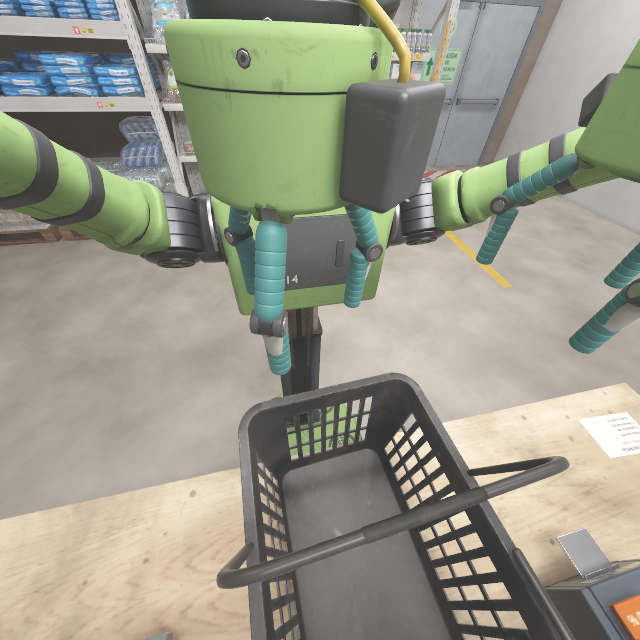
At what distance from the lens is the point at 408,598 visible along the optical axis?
44.0 centimetres

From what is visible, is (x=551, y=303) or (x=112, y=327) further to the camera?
(x=551, y=303)

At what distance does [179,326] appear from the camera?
2061 mm

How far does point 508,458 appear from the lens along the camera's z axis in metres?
0.600

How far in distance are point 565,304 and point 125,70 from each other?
13.293 feet

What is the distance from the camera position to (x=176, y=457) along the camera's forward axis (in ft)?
4.641

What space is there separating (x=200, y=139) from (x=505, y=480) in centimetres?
28.2

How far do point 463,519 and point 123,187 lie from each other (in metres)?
0.756

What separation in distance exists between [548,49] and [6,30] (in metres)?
6.267

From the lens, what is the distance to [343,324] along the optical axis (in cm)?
212.3

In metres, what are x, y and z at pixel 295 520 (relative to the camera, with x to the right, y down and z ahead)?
(-0.046, 0.375, 0.508)

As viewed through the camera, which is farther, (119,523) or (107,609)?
(119,523)

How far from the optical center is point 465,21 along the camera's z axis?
371.2cm

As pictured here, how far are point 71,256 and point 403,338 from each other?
323.0 centimetres

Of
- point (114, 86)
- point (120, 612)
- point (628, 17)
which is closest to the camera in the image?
point (120, 612)

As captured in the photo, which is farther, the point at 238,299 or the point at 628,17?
the point at 628,17

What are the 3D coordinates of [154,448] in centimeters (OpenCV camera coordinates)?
(-87.9, 68.3, 144.3)

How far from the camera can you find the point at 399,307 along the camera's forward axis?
228.1cm

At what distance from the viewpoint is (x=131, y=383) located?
171.0 cm

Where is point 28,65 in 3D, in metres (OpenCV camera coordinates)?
(-2.403, -2.098, 2.239)

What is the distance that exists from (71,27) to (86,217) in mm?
2882

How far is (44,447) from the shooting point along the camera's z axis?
4.695ft

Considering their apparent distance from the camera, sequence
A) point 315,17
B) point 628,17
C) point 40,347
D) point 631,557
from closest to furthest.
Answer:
point 315,17, point 631,557, point 40,347, point 628,17
